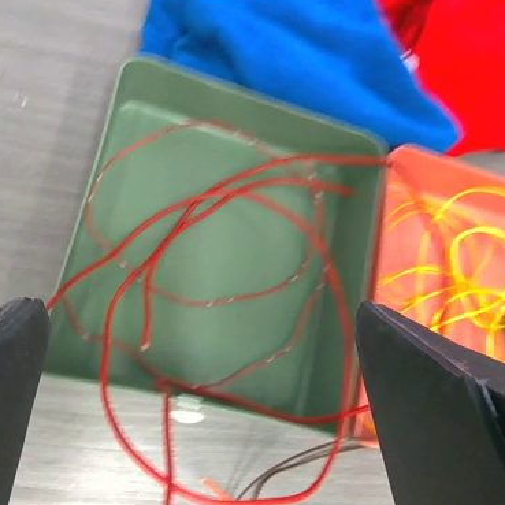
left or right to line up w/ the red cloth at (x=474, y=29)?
Right, that's it.

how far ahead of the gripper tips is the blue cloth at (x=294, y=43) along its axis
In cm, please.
25.4 centimetres from the fingertips.

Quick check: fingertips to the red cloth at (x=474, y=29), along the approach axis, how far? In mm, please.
Roughly 298 millimetres.

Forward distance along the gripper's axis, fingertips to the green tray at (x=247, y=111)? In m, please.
0.220 metres more.

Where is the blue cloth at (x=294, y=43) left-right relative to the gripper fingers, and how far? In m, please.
Close to 0.060 metres right.

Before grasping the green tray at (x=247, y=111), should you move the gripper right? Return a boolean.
true

